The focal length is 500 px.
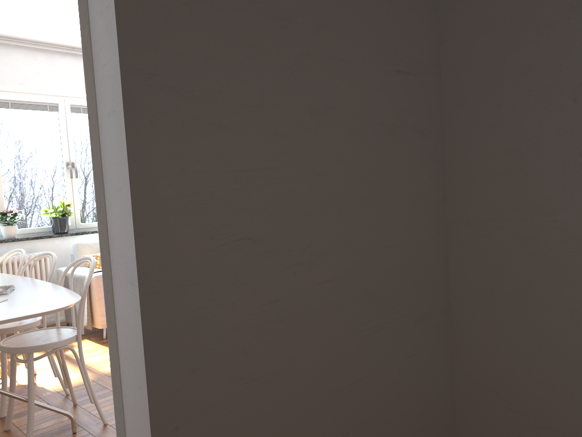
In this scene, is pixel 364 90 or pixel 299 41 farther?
pixel 364 90

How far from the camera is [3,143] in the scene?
5.21 metres

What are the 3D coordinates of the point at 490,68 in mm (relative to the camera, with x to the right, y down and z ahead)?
(602, -478, 1519)

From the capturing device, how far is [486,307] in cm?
160

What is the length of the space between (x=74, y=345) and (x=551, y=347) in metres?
4.06

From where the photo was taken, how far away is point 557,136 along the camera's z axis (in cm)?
140

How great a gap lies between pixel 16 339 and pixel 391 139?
7.80 feet

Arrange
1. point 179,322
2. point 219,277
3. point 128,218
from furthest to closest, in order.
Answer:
point 219,277
point 179,322
point 128,218

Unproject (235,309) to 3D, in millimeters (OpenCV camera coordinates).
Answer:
(-116, 170, 1045)

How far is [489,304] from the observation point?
1589mm

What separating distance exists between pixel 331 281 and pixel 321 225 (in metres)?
0.15

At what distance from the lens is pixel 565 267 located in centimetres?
142

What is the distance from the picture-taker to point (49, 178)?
18.1 ft

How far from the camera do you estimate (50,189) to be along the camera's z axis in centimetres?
553

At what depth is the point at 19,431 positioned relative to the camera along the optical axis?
9.11ft

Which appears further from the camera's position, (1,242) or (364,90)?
(1,242)

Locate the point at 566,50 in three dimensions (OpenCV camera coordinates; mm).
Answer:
(748, -480, 1370)

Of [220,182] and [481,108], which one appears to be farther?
[481,108]

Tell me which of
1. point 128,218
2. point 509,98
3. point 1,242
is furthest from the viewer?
point 1,242

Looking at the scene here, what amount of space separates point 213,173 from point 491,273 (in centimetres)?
100

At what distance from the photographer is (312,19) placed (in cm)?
121

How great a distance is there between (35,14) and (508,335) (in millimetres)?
4623

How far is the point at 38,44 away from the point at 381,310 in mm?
5198
